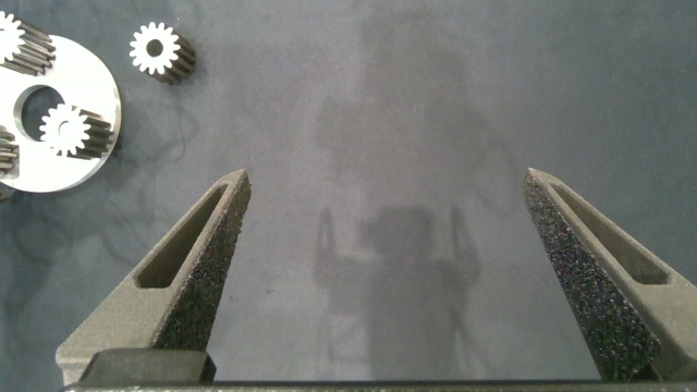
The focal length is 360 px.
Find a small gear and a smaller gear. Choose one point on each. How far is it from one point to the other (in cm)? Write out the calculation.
Small gear: pixel (163, 53), depth ≈ 28.0 cm
Smaller gear: pixel (76, 130), depth ≈ 27.6 cm
Offset in the image plane ≈ 9.1 cm
Depth offset = 28.0 - 27.6 = 0.4 cm
Distance = sqrt(offset in the image plane^2 + depth offset^2) = sqrt(9.1^2 + 0.4^2) = 9.1 cm
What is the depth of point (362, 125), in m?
0.292
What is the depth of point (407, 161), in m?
0.288
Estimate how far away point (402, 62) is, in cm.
29.1
